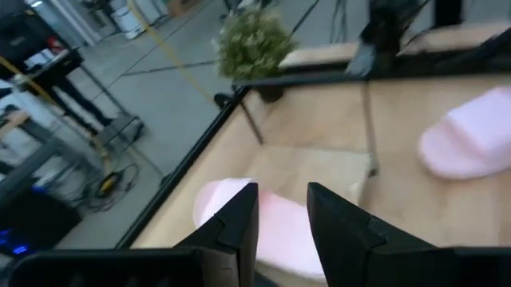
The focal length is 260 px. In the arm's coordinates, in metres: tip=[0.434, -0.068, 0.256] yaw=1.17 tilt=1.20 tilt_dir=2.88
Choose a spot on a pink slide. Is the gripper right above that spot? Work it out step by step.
Pink slide: at (465, 143)
Where the gripper would land: below the picture
Error right in the picture ≈ 0.200 m
Error up in the picture ≈ 0.186 m
Picture right, in the arm's axes = (cos(yaw), sin(yaw)) = (cos(1.17), sin(1.17)) = (0.390, 0.921)
Picture up, in the arm's axes = (-sin(yaw), cos(yaw)) = (-0.921, 0.390)
Move = error right × picture right + error up × picture up = 0.200 × (0.390, 0.921) + 0.186 × (-0.921, 0.390) = (-0.093, 0.257) m
Target = tip + move = (0.434, -0.068) + (-0.093, 0.257) = (0.341, 0.189) m
Length of the move = √((-0.093)² + 0.257²) = 0.273 m
Lined up (within 0.02 m)? 0.273 ≥ 0.02, so no
